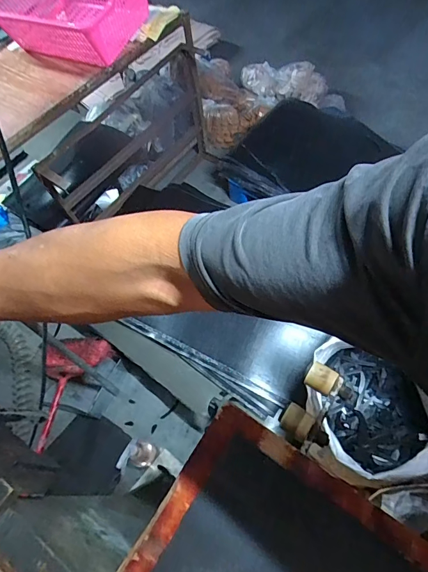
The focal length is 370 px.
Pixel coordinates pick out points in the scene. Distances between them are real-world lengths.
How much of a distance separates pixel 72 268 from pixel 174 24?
165.7 cm

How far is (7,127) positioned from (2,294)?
3.786ft

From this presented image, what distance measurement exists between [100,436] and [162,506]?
1.047m

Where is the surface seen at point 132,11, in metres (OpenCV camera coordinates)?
(-0.308, -1.047, 1.386)

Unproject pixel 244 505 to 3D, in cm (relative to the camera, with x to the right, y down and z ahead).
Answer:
(3.8, 26.3, 47.1)

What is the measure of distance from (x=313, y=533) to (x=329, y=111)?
213.3cm

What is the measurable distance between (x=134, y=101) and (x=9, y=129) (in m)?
0.830

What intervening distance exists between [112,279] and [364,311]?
18.3 centimetres

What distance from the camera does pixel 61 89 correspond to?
1.320 meters

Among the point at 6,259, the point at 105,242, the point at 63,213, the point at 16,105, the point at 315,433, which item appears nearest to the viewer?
the point at 105,242

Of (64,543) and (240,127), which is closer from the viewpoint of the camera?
(64,543)

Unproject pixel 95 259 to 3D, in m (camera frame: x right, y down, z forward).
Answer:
(-0.088, -0.021, 0.288)

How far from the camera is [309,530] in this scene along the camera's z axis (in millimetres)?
453

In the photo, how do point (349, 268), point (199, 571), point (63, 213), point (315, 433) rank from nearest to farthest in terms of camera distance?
1. point (349, 268)
2. point (199, 571)
3. point (315, 433)
4. point (63, 213)

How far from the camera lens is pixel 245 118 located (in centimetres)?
214.9

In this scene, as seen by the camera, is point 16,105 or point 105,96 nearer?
point 16,105

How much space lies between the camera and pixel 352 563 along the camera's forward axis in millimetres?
433

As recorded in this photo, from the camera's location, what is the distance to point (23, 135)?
1.225 metres

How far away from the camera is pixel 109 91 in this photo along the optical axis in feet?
7.286

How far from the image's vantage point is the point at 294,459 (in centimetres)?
49.2

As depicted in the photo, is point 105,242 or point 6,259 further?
point 6,259

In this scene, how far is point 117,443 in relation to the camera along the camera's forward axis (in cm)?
141.9

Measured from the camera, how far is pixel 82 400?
1.507 meters
